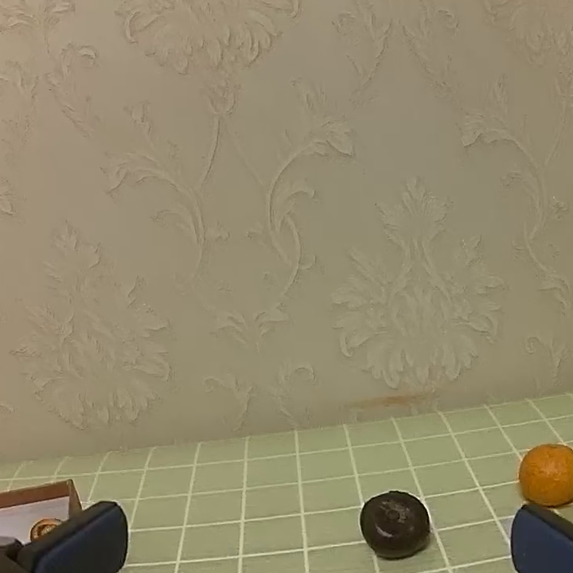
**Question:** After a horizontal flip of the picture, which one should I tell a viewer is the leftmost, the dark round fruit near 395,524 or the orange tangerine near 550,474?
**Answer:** The orange tangerine

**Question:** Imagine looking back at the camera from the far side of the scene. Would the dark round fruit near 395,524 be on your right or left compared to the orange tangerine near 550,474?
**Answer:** Right

